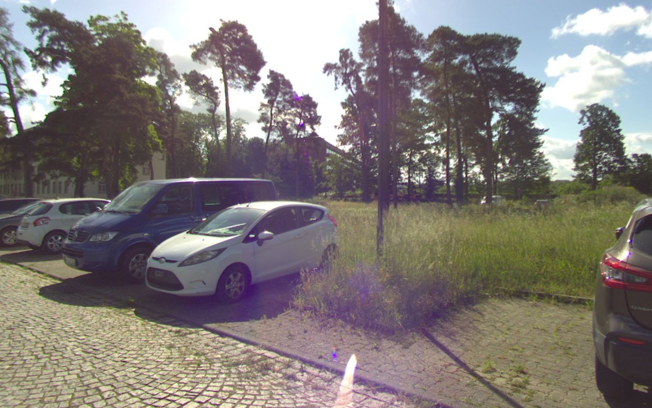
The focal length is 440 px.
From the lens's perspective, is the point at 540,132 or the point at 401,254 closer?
the point at 401,254

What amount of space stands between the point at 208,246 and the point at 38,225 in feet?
25.3

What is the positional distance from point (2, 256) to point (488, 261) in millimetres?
12747

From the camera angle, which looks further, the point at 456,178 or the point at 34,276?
the point at 456,178

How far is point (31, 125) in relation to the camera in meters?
30.3

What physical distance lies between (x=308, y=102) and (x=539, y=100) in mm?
35865

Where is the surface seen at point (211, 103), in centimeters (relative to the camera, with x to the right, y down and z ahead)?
(-1595, -1353, 5935)

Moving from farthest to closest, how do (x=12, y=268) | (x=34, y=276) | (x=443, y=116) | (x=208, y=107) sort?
(x=208, y=107), (x=443, y=116), (x=12, y=268), (x=34, y=276)

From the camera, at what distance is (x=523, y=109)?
47.0 meters

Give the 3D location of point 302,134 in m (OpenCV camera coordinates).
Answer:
(-3.55, -10.34, 66.02)

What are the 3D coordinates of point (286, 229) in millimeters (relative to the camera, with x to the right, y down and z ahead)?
(-719, 461, 7976)

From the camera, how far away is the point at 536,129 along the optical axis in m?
44.9

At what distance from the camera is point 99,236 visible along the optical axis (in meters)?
7.65

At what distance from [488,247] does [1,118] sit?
49322 mm

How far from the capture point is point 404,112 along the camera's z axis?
4326 centimetres

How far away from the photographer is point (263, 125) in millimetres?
72776

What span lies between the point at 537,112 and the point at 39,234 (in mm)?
46757

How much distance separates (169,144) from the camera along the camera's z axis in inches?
2601

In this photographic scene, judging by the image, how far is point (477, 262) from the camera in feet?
25.9

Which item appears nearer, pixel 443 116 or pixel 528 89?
pixel 528 89

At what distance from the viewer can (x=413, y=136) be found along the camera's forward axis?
6336 centimetres

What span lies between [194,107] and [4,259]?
53952 mm

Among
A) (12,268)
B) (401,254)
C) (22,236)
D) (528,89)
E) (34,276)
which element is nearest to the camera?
(401,254)
